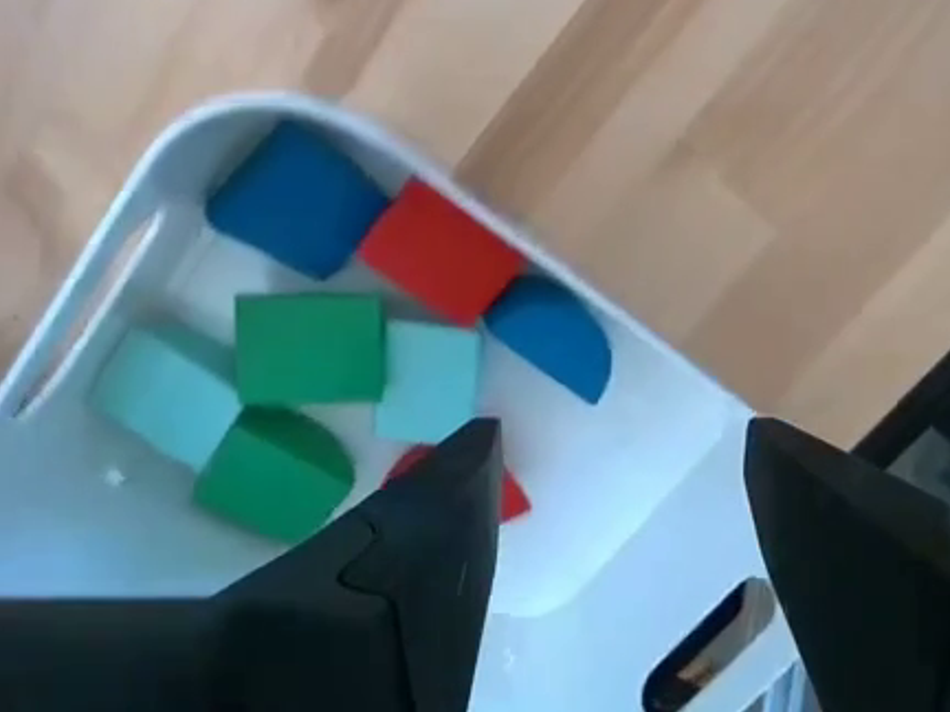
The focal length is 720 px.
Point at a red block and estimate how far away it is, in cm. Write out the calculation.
Pixel: (436, 253)
Opposite edges: (383, 213), (495, 297)
Span in pixels = √((495 − 383)² + (297 − 213)²) = 140 px
Actual span ≈ 3.7 cm
Distance from the camera = focal length × actual span ÷ span in pixels = 720 × 3.7 ÷ 140 = 19.0 cm
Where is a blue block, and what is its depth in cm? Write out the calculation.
Pixel: (297, 203)
Opposite edges: (263, 252), (336, 150)
Span in pixels = √((336 − 263)² + (252 − 150)²) = 125 px
Actual span ≈ 3.2 cm
Distance from the camera = focal length × actual span ÷ span in pixels = 720 × 3.2 ÷ 125 = 18.4 cm
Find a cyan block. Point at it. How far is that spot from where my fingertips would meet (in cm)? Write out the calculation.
Where the fingertips would meet: pixel (617, 455), depth ≈ 11.0 cm
Cyan block: pixel (166, 392), depth ≈ 20.0 cm
Ahead = object depth − fingertip depth = 20.0 − 11.0 = 9.0 cm
Right of the fingertips ≈ -11.9 cm
Down from the fingertips ≈ -0.2 cm
Distance = √(ahead² + right² + down²) = √(9.0² + (-11.9)² + (-0.2)²) = 14.9 cm
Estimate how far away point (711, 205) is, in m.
0.225
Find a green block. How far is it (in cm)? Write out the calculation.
Pixel: (313, 332)
Opposite edges: (236, 350), (383, 350)
Span in pixels = 383 − 236 = 147 px
Actual span ≈ 4.0 cm
Distance from the camera = focal length × actual span ÷ span in pixels = 720 × 4.0 ÷ 147 = 19.6 cm
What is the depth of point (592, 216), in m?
0.220
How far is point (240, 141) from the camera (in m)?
0.156
